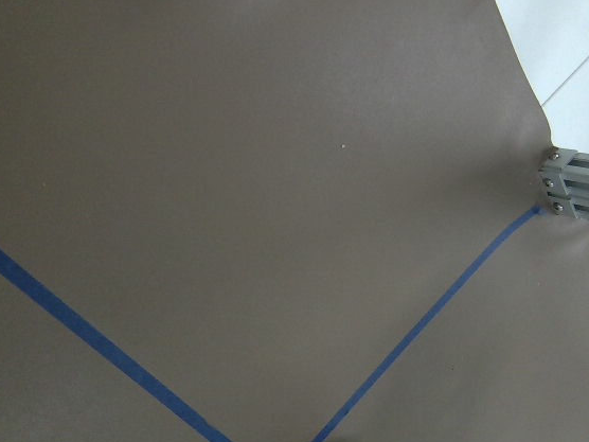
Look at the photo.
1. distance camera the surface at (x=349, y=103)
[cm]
36.4 cm.
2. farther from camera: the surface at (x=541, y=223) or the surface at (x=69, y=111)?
The surface at (x=541, y=223).
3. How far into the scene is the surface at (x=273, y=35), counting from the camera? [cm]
32.7 cm.
